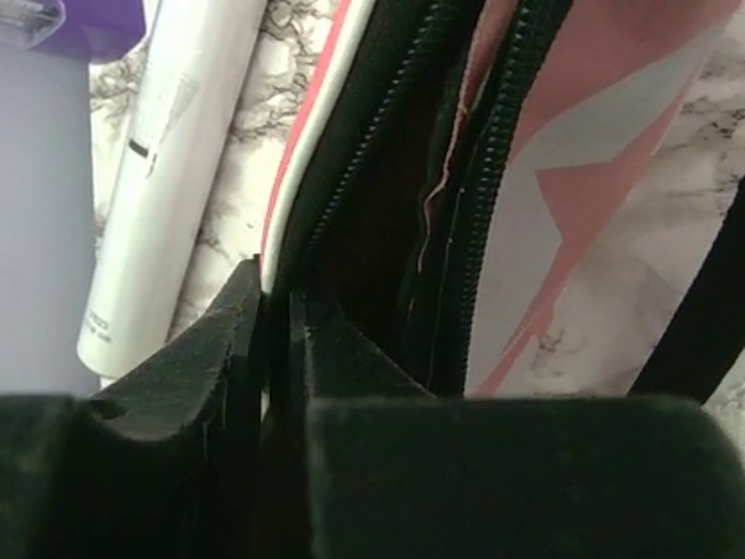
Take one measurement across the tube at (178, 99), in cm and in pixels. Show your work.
Real size ≈ 6.1 cm
Endpoints: (140, 90), (232, 112)
Size in pixels = √((232 - 140)² + (112 - 90)²) = 95 px
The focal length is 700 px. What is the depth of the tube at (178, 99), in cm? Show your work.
Depth = focal length · real size / size in pixels = 700 · 6.1 / 95 = 44.9 cm
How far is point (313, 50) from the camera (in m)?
0.435
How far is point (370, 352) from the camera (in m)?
0.095
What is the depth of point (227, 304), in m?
0.116
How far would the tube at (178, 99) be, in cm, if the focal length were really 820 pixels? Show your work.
Depth = focal length · real size / size in pixels = 820 · 6.1 / 95 = 52.7 cm
